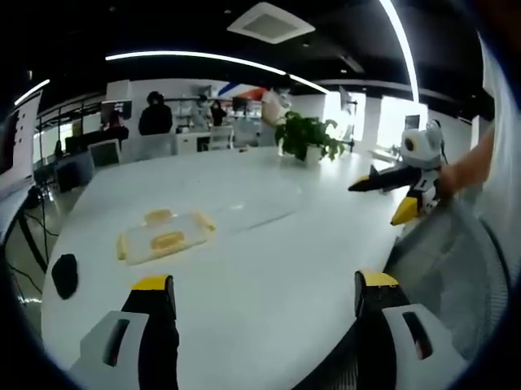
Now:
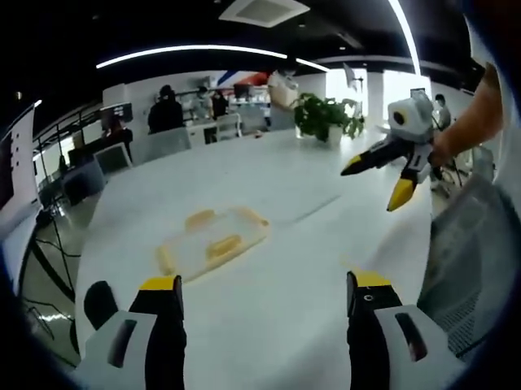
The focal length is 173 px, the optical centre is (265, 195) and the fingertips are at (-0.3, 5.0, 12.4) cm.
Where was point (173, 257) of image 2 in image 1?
[127, 244]
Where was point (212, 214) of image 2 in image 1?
[168, 214]
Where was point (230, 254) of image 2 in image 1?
[174, 249]
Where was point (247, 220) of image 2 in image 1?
[198, 223]
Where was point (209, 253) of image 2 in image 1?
[153, 244]
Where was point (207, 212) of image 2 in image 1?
[163, 211]
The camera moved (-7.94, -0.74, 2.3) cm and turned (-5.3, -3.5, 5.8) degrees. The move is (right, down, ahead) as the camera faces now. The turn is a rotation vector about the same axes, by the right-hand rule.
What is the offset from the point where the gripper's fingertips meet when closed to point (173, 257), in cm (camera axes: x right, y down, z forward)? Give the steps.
In image 1: (127, 244)
Lens distortion: too large to triangulate
Estimated depth ≈ 24.6 cm
Right of the camera ≈ -15.2 cm
Down from the camera ≈ 10.3 cm
Offset = (right, down, depth) − fingertips = (-15.2, 10.3, 24.6) − (-0.3, 5.0, 12.4) = (-14.9, 5.3, 12.2) cm
Would closing now pinch that exact spot? no
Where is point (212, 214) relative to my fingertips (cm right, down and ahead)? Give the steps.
In image 1: (168, 214)
Lens distortion: too large to triangulate
Estimated depth ≈ 31.5 cm
Right of the camera ≈ -10.0 cm
Down from the camera ≈ 3.5 cm
Offset = (right, down, depth) − fingertips = (-10.0, 3.5, 31.5) − (-0.3, 5.0, 12.4) = (-9.7, -1.5, 19.1) cm
Would closing now pinch that exact spot? no
